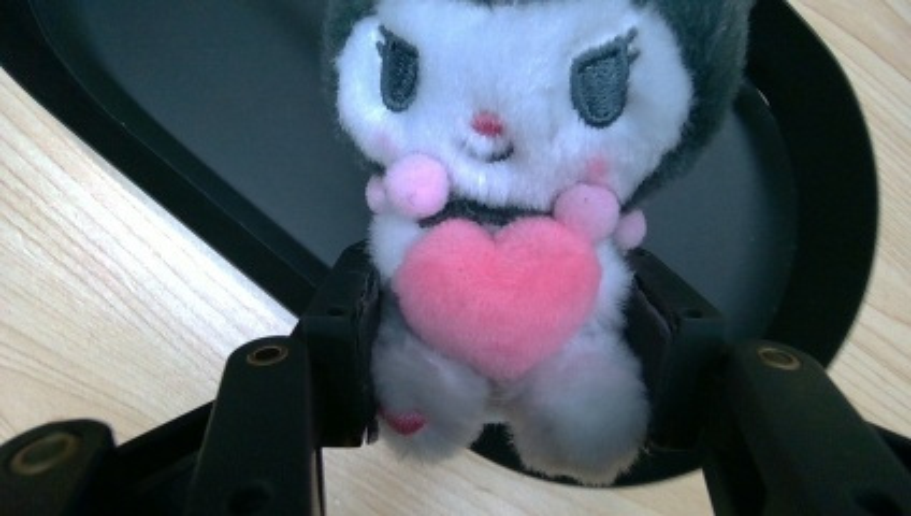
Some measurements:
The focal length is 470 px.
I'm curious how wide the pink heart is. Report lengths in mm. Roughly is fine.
24 mm.
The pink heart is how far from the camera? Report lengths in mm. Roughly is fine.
60 mm.
